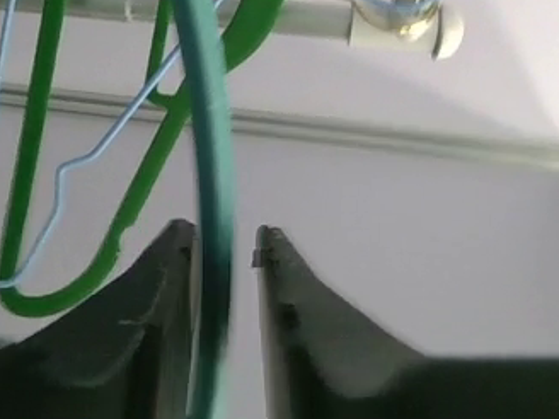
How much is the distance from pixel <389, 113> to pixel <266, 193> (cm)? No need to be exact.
21 cm
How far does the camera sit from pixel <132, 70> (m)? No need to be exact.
0.92 m
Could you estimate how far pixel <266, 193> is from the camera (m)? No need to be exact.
0.98 m
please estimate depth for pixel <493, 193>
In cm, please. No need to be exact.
100 cm
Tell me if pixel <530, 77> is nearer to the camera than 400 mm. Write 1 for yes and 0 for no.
0
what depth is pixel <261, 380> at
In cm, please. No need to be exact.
88 cm
